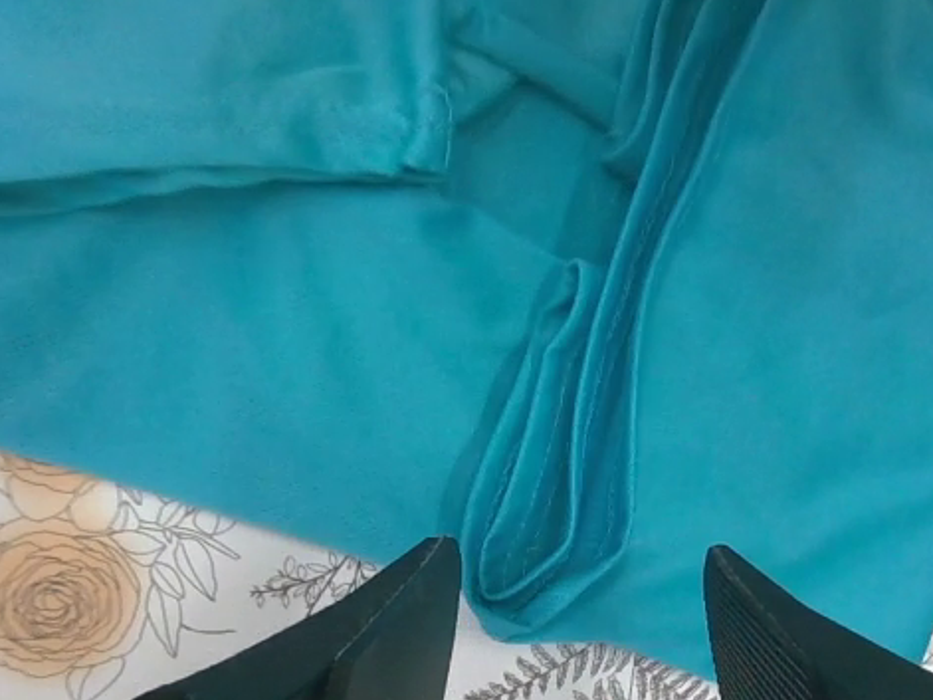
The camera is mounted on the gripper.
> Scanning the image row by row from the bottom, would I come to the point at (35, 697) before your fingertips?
Yes.
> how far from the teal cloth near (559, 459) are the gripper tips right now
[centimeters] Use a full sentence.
The straight-line distance between the gripper tips and the teal cloth near (559, 459) is 6.5 centimeters.
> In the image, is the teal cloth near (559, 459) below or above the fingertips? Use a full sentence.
The teal cloth near (559, 459) appears above the fingertips in the image.
